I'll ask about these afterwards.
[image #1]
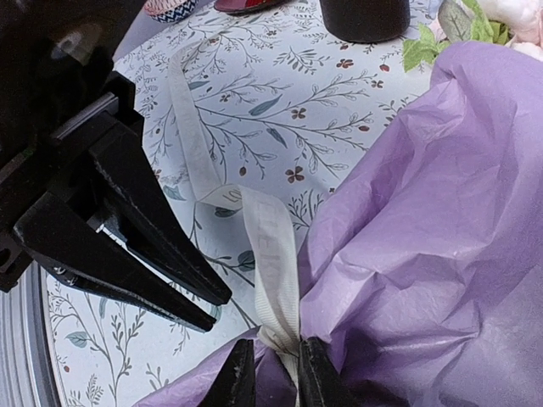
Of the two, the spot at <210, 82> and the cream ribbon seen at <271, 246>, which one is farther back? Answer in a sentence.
Of the spot at <210, 82> and the cream ribbon seen at <271, 246>, the more remote from the camera is the spot at <210, 82>.
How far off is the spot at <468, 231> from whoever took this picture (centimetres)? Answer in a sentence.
The camera depth at the spot at <468, 231> is 6.5 cm.
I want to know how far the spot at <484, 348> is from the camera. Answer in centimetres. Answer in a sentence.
The spot at <484, 348> is at a depth of 6.2 cm.
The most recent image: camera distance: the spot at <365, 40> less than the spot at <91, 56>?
nope
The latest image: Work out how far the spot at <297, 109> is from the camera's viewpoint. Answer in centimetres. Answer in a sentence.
The range from the camera to the spot at <297, 109> is 23.8 cm.
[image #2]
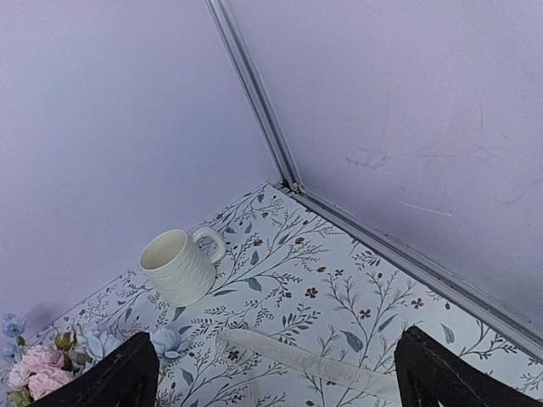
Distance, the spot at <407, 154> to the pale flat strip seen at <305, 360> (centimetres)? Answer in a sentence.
distance from the spot at <407, 154> to the pale flat strip seen at <305, 360> is roughly 26.3 cm
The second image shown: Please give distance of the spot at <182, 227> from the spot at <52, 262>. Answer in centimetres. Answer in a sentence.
A straight line from the spot at <182, 227> to the spot at <52, 262> would be 29.7 cm long.
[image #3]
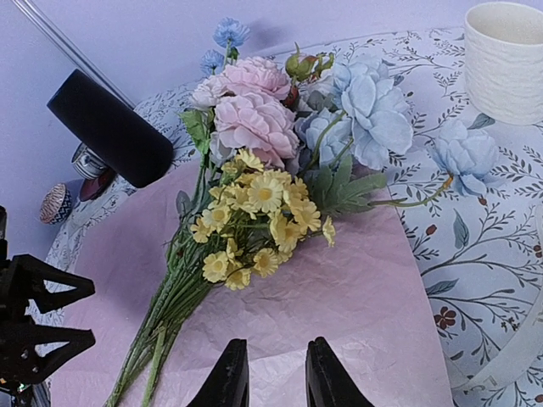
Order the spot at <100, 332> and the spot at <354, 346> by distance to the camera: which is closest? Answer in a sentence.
Of the spot at <354, 346> and the spot at <100, 332>, the one nearer the lens is the spot at <354, 346>.
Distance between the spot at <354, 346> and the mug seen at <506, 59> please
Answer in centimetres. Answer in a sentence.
The spot at <354, 346> and the mug seen at <506, 59> sit about 24.3 cm from each other.
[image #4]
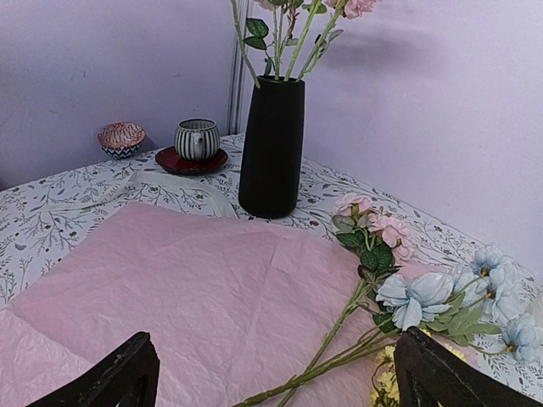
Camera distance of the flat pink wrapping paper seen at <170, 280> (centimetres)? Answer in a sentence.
The flat pink wrapping paper seen at <170, 280> is at a depth of 31.5 cm.
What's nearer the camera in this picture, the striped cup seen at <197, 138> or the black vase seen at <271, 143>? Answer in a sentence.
Measured from the camera, the closer of the striped cup seen at <197, 138> and the black vase seen at <271, 143> is the black vase.
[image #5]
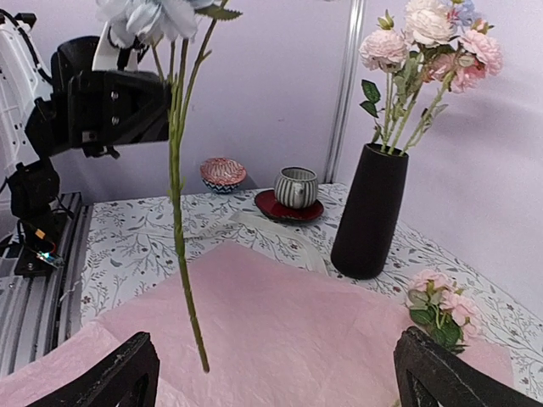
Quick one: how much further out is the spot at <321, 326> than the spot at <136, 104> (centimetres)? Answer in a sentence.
The range offset of the spot at <321, 326> beyond the spot at <136, 104> is 13.7 cm.
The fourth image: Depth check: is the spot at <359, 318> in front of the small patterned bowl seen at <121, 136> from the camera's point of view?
yep
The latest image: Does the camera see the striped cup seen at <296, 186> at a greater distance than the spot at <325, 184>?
nope
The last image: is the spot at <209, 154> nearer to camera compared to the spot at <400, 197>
nope
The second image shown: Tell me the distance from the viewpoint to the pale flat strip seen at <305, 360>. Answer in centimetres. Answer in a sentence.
The pale flat strip seen at <305, 360> is at a depth of 28.3 cm.
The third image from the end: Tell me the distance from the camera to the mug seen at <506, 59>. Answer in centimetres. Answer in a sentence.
The camera depth at the mug seen at <506, 59> is 15.4 cm.
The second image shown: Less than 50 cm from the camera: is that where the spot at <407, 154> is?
yep
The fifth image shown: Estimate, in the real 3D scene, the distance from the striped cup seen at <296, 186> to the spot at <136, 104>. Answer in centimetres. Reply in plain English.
Straight-line distance, the striped cup seen at <296, 186> to the spot at <136, 104>: 42.2 cm.
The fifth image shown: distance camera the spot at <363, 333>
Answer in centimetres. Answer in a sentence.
The camera sees the spot at <363, 333> at a depth of 34.5 cm.
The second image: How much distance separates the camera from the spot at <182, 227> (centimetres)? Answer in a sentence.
In camera coordinates, the spot at <182, 227> has a depth of 58.2 cm.
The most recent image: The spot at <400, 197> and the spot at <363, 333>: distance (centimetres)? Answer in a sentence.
The spot at <400, 197> and the spot at <363, 333> sit about 20.7 cm from each other.
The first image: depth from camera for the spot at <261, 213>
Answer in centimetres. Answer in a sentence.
Seen from the camera, the spot at <261, 213> lies at a depth of 13.0 cm.
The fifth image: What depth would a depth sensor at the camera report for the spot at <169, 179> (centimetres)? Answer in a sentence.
The spot at <169, 179> has a depth from the camera of 70.9 cm.
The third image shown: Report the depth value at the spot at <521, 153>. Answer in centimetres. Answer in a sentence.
The camera depth at the spot at <521, 153> is 18.2 cm.
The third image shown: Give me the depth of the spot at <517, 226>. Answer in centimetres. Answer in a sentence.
The depth of the spot at <517, 226> is 16.0 cm.
